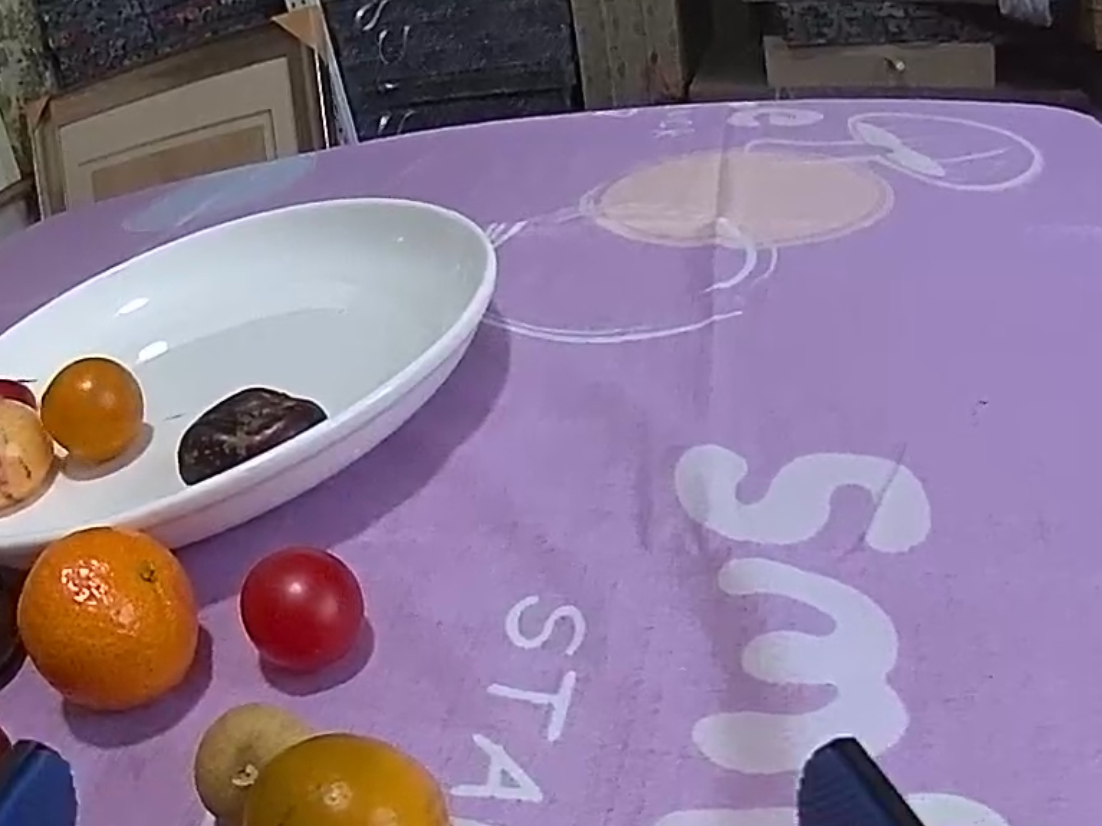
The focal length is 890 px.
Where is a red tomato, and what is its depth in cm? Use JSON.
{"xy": [301, 604], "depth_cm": 21.2}
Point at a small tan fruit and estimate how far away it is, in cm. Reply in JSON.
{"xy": [244, 740], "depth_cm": 18.0}
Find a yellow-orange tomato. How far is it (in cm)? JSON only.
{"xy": [341, 825], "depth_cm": 14.8}
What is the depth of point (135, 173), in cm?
145.0
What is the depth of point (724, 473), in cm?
25.0
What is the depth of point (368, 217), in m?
0.40
